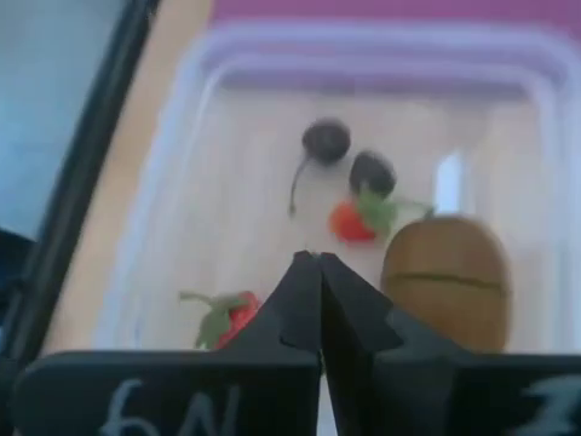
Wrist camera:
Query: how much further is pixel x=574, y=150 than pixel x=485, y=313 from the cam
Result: 2.4 inches
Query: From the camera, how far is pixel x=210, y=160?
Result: 9.6 inches
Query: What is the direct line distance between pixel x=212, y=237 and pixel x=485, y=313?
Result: 5.7 inches
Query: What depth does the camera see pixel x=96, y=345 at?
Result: 8.5 inches
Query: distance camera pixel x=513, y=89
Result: 8.9 inches
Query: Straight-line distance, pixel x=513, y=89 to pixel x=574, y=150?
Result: 1.9 inches
